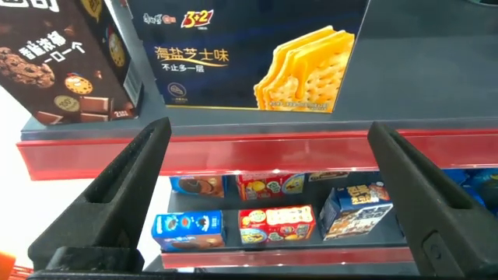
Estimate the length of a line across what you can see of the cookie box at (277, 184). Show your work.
Real size ~ 14.9 cm
Endpoints: (238, 188), (304, 182)
Size in pixels = sqrt((304 - 238)**2 + (188 - 182)**2) = 66 px
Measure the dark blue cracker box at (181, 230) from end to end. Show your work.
Real size ~ 13.3 cm
Endpoints: (151, 232), (222, 229)
Size in pixels = sqrt((222 - 151)**2 + (232 - 229)**2) = 71 px
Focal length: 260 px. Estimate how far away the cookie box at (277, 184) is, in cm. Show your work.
Distance from the camera = focal length * real size / size in pixels = 260 * 14.9 / 66 = 58.7 cm
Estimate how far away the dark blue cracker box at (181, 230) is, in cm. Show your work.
Distance from the camera = focal length * real size / size in pixels = 260 * 13.3 / 71 = 48.7 cm
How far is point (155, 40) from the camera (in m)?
0.19
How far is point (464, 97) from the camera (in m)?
0.24
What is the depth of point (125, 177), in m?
0.09
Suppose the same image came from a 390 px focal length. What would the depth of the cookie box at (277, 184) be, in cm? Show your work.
Distance from the camera = focal length * real size / size in pixels = 390 * 14.9 / 66 = 88.0 cm
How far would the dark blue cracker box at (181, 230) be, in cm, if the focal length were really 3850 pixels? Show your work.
Distance from the camera = focal length * real size / size in pixels = 3850 * 13.3 / 71 = 721.2 cm
